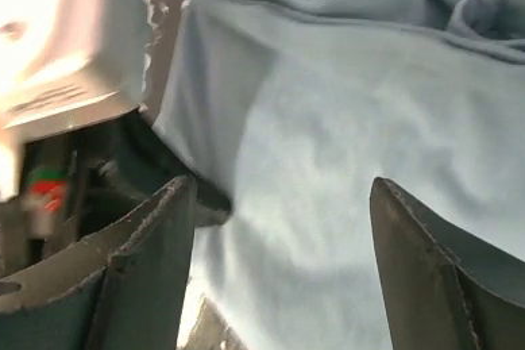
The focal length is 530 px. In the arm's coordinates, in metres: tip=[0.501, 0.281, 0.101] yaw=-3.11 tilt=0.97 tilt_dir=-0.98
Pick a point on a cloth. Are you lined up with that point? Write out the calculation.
Cloth: at (458, 8)
Where the gripper would land if lowered vertically: (405, 151)
Gap right in the image ≈ 0.026 m
Gap up in the image ≈ 0.053 m
Image right, in the arm's axes = (cos(yaw), sin(yaw)) = (cos(-3.11), sin(-3.11)) = (-1.000, -0.032)
Image up, in the arm's axes = (-sin(yaw), cos(yaw)) = (0.032, -1.000)
Move = gap right × image right + gap up × image up = 0.026 × (-1.000, -0.032) + 0.053 × (0.032, -1.000) = (-0.024, -0.054) m
Goal = tip + move = (0.501, 0.281) + (-0.024, -0.054) = (0.477, 0.227) m
Distance to move = √((-0.024)² + (-0.054)²) = 0.059 m
Lined up (within 0.02 m)? 0.059 ≥ 0.02, so no
